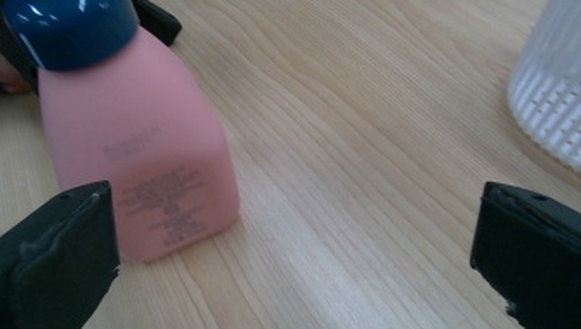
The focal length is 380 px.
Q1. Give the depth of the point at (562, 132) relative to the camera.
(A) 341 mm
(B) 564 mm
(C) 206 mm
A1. C

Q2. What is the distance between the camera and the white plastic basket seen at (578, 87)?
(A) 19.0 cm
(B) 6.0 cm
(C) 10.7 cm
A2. A

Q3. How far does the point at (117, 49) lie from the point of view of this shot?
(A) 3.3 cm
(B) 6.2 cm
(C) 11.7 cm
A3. C

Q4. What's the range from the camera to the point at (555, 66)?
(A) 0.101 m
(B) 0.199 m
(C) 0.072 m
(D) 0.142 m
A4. B

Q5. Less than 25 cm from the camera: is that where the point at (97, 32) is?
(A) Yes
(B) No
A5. A

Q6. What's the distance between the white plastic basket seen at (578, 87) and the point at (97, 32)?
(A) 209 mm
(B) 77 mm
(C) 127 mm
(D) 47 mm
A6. A

